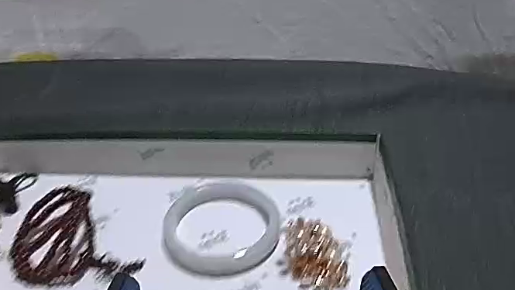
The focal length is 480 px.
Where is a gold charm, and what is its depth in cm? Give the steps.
Pixel: (315, 258)
Opposite edges: (284, 256), (347, 259)
Size in the image = √((347 − 284)² + (259 − 256)²) = 63 px
Real size ≈ 3.5 cm
Depth = focal length × real size ÷ size in the image = 480 × 3.5 ÷ 63 = 26.7 cm
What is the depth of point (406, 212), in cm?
28.9
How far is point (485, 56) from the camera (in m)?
0.44
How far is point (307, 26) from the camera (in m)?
0.47
